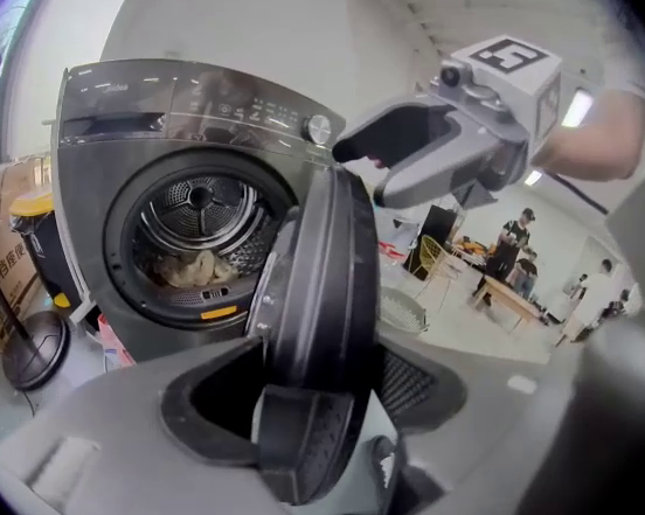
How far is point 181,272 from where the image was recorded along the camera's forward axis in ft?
1.720

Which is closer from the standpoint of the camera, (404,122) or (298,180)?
(404,122)

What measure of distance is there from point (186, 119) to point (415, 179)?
32.0 centimetres

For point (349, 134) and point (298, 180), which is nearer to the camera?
point (349, 134)

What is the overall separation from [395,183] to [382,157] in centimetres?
7.6

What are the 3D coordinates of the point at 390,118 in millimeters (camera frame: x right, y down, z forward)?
(63, -123, 127)

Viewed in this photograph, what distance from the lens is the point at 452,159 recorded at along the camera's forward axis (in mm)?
88

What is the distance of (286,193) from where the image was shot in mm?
375

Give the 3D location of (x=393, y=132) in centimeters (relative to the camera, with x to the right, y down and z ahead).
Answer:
(6.7, -11.5, 13.7)

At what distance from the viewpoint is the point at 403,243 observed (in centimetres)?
153.2

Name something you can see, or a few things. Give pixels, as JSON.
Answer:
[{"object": "dark grey washing machine", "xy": [98, 165]}]

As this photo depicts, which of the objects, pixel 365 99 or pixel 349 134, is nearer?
pixel 349 134

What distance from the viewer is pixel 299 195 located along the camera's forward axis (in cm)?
39.8

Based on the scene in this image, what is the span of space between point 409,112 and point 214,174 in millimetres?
306

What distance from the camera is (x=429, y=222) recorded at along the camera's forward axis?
2.184 meters

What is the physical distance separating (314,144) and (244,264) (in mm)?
461

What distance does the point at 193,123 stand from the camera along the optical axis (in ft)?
0.623

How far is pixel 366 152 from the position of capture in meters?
0.142
